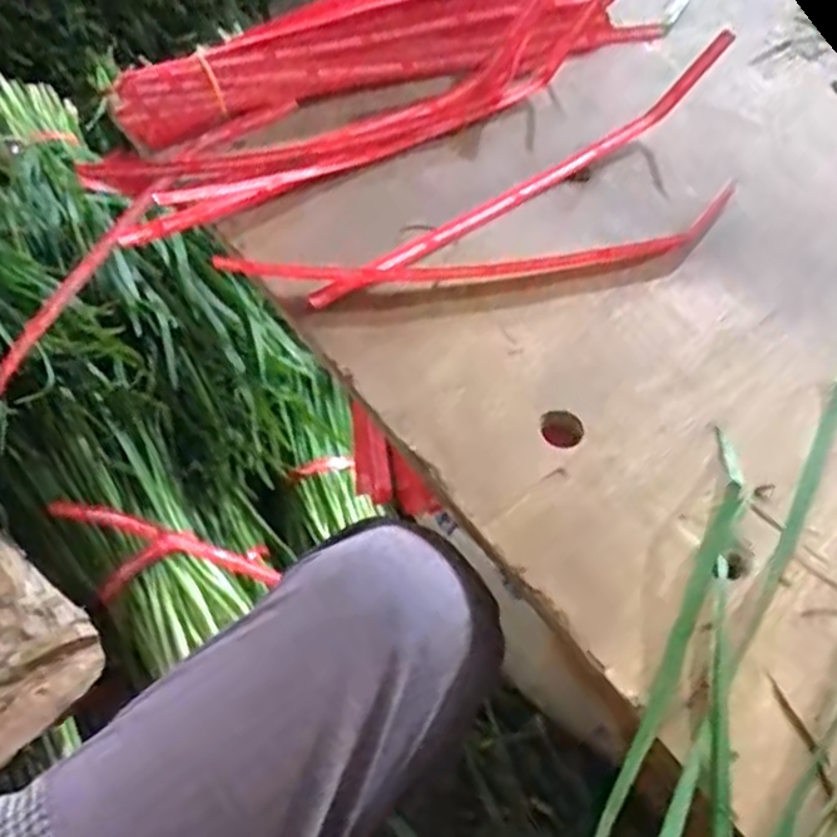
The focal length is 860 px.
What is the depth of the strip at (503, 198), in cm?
50.2
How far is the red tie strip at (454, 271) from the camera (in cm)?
48.4
